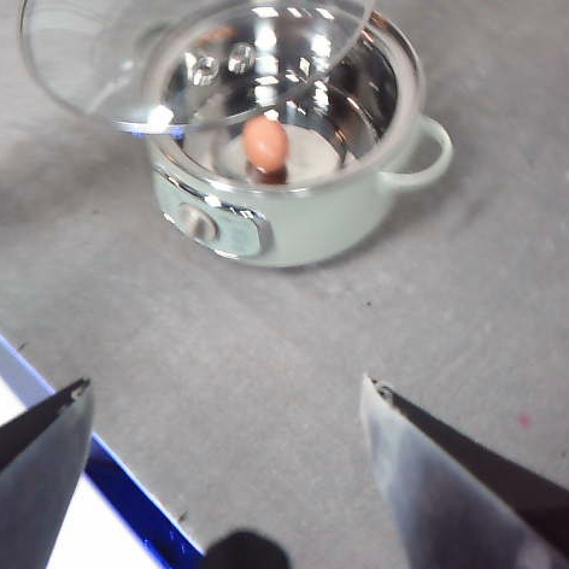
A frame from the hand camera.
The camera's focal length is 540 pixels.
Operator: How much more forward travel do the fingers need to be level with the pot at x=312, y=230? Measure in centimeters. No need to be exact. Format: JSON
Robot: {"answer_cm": 33}
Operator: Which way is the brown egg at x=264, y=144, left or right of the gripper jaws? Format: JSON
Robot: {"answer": "right"}
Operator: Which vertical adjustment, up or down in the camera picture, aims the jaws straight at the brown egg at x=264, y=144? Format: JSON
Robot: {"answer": "up"}
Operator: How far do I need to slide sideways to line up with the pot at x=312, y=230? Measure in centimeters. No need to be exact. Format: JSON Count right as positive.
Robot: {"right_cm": 6}
